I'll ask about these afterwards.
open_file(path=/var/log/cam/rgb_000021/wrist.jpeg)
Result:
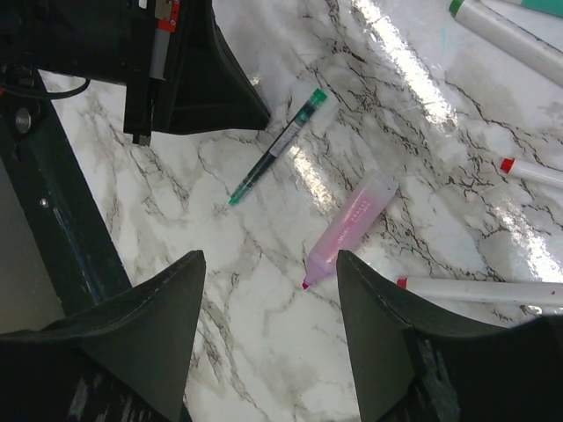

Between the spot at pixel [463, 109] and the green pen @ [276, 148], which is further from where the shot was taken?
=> green pen @ [276, 148]
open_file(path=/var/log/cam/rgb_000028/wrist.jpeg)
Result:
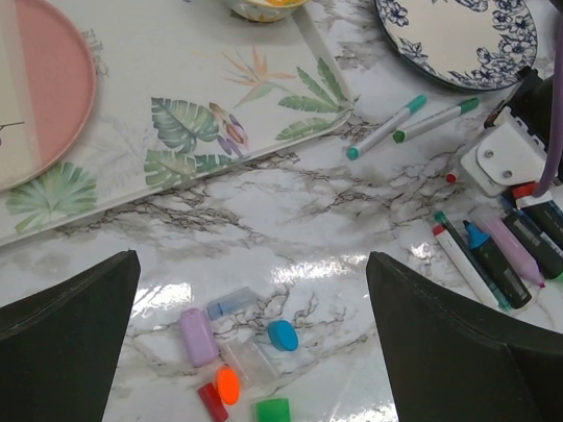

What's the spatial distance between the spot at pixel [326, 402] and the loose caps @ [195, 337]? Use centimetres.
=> 12.6
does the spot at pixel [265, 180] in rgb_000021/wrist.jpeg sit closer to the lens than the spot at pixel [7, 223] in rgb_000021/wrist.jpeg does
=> Yes.
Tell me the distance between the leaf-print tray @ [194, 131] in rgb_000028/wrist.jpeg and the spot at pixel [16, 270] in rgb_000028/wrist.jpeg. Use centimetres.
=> 19.2
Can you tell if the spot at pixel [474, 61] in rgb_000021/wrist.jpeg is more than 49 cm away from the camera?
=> No.
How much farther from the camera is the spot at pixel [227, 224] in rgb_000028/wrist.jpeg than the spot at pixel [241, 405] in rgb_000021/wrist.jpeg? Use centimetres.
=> 6.4
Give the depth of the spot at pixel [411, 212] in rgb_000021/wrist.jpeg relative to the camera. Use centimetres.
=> 23.3
